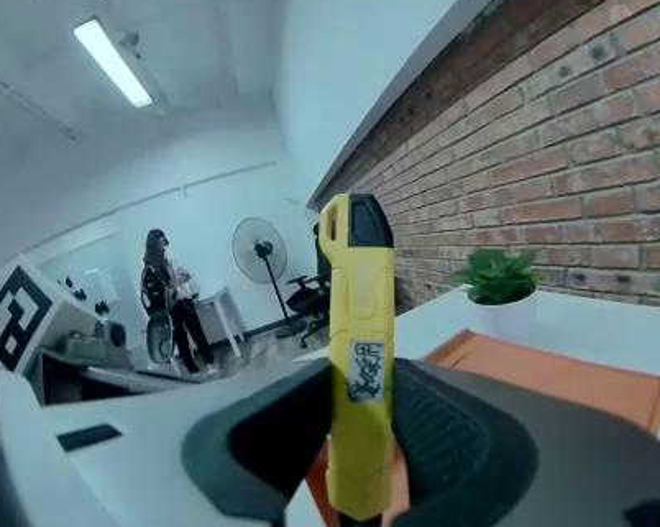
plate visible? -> no
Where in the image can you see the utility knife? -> column 360, row 360
